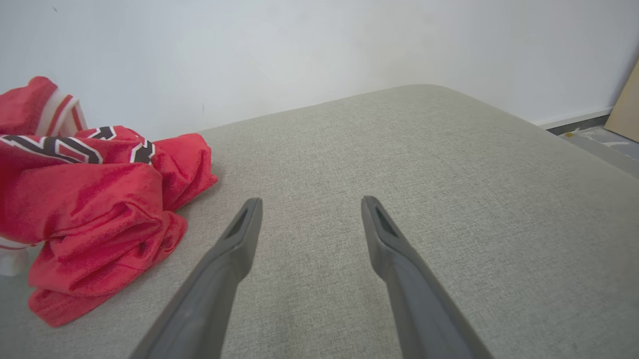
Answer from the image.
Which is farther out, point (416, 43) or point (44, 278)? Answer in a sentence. The more distant is point (416, 43).
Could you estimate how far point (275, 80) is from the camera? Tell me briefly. 0.568 meters from the camera.
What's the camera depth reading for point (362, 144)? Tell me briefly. 0.298 meters or so.
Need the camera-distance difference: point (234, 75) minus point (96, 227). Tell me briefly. by 0.381 meters
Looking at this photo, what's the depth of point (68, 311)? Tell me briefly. About 0.167 meters from the camera.
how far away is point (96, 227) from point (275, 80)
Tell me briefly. Just about 0.483 meters.
